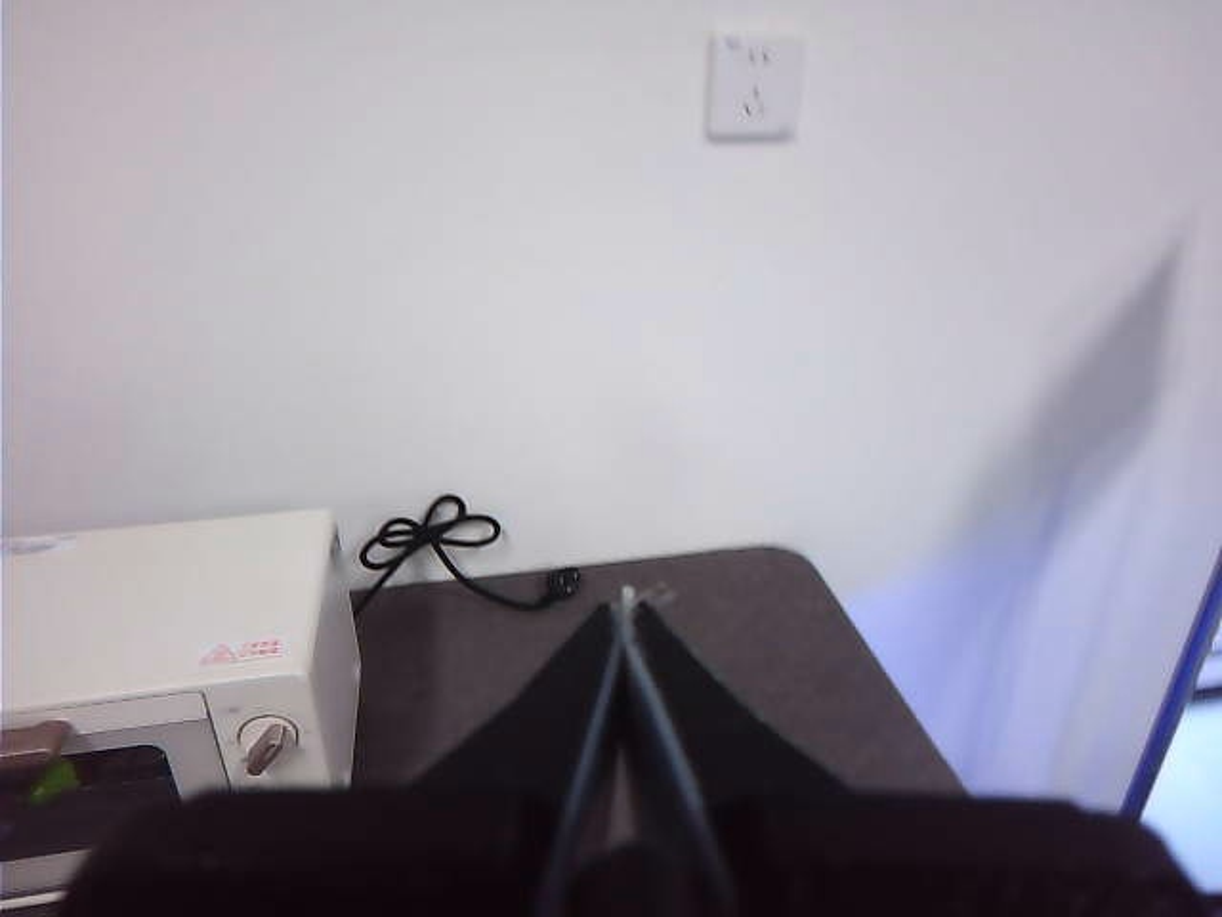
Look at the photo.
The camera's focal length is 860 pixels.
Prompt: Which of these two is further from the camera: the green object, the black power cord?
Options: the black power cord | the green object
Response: the black power cord

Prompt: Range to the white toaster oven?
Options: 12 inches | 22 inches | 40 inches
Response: 22 inches

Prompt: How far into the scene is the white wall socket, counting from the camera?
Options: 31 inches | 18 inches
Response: 31 inches

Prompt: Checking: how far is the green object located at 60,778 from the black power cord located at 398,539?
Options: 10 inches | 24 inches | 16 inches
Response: 16 inches

